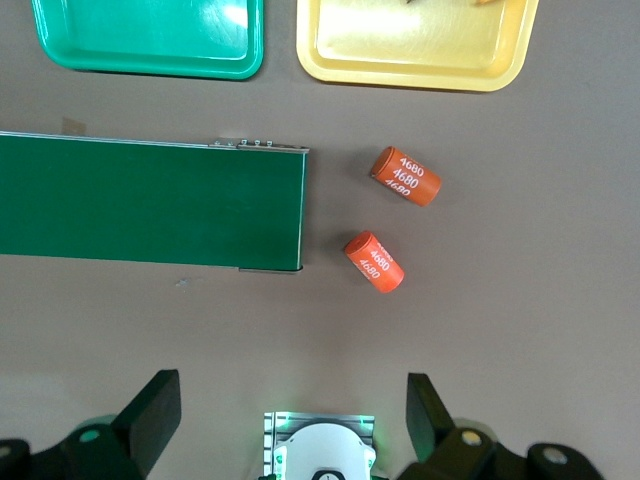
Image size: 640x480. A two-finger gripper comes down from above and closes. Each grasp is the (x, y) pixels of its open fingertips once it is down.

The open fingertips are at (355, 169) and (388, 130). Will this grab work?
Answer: No

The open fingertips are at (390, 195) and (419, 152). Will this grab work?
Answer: Yes

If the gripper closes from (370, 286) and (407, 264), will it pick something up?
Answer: Yes

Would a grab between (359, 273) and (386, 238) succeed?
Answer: Yes

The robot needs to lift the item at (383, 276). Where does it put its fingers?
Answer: [[357, 273], [393, 246]]

